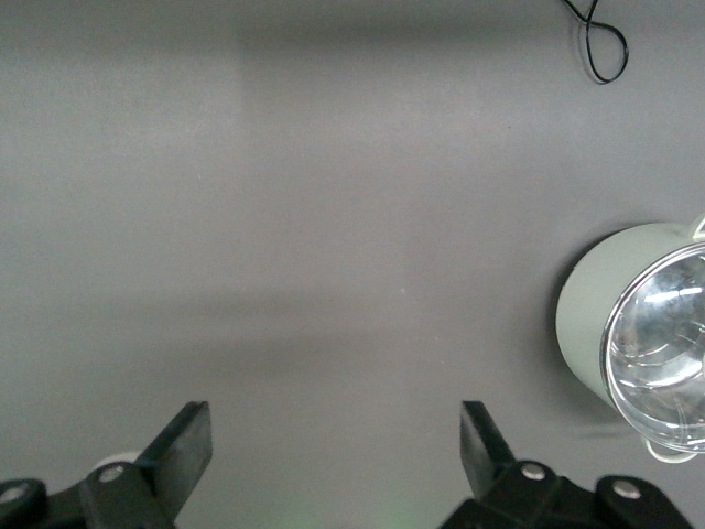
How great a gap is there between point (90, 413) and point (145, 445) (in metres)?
0.092

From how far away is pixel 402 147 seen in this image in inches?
21.20

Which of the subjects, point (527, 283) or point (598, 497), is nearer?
point (598, 497)

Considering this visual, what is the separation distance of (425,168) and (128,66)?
0.390m

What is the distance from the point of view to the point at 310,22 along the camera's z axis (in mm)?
509

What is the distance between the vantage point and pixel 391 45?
514 millimetres

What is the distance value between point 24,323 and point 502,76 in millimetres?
720

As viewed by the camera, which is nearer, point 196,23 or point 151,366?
point 196,23

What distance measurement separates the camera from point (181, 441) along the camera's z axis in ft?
0.418

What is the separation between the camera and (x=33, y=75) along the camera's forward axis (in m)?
0.524

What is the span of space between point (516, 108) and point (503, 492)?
20.60 inches

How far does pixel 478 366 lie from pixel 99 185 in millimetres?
566

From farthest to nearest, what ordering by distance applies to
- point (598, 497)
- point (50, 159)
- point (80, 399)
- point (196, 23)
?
point (80, 399) > point (50, 159) > point (196, 23) > point (598, 497)

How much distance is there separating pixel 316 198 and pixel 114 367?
1.241 feet

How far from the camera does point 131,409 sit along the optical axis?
2.026ft

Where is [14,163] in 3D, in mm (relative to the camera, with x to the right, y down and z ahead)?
(-440, -133, 546)

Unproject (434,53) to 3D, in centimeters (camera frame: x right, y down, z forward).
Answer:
(9.6, -25.9, 51.6)

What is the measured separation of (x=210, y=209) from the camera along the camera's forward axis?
556mm

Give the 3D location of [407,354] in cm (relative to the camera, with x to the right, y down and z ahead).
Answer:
(7.2, 12.3, 59.7)

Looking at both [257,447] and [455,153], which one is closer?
[455,153]

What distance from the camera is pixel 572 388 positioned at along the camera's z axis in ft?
1.992

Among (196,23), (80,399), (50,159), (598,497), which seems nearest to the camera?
(598,497)

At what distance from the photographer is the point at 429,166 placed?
544 mm
